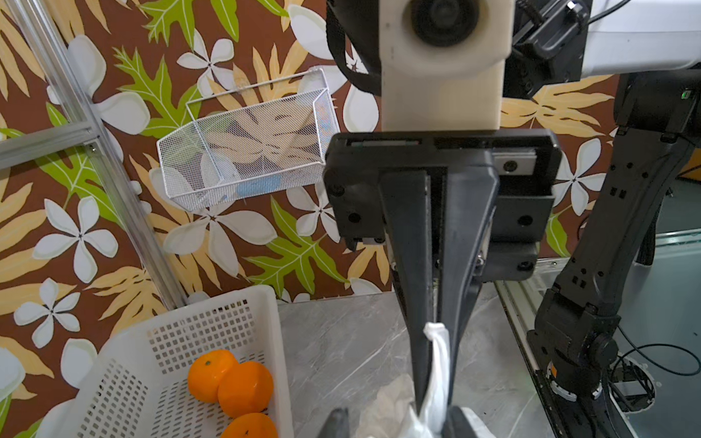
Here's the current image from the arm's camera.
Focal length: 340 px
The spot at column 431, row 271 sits 11.6 cm from the camera.
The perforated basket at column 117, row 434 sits 50.5 cm from the camera.
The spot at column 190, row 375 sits 55.7 cm from the camera.
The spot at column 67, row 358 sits 62.0 cm from the camera.
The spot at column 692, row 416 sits 37.1 cm from the camera.
